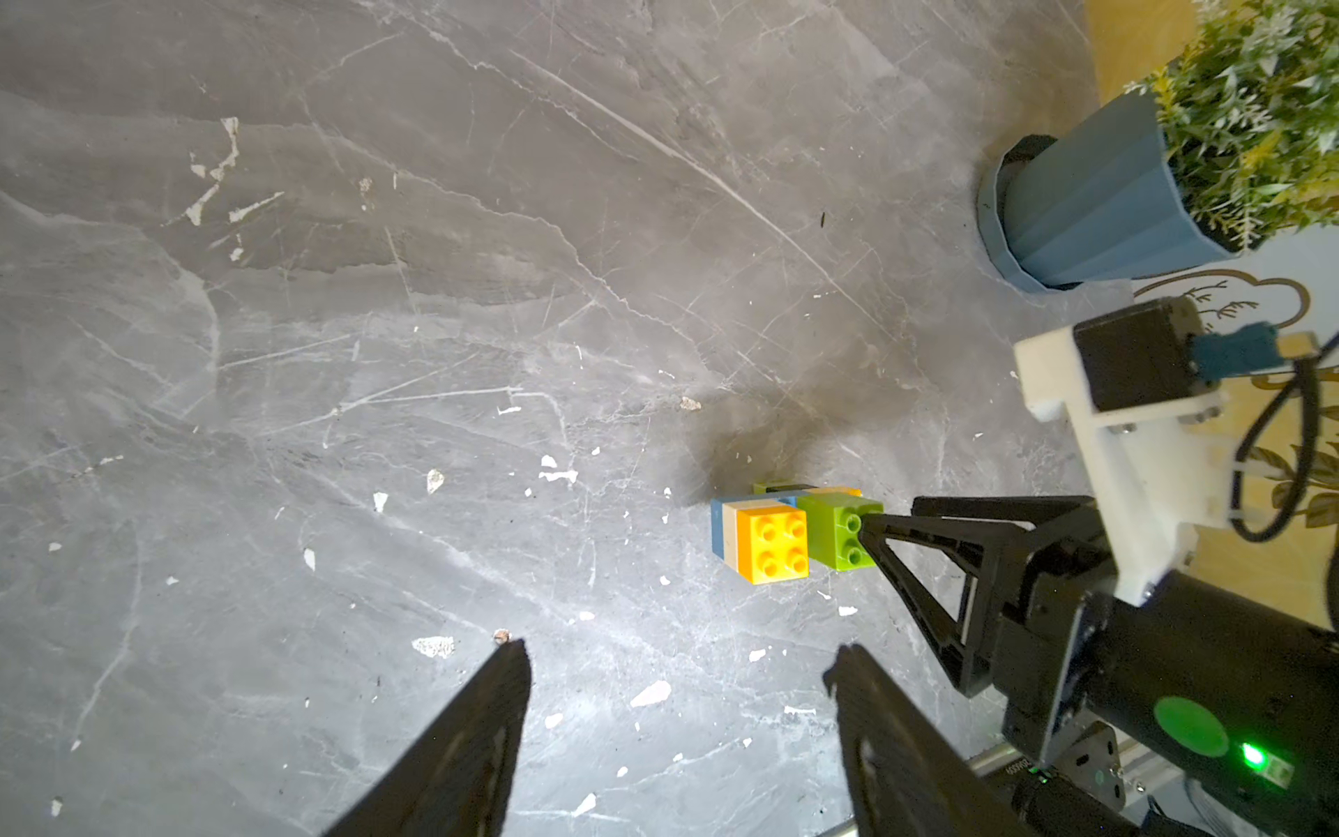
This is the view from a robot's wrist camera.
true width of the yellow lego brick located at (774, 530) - 3.7 cm
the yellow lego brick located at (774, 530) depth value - 25.0 cm
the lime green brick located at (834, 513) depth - 24.9 cm
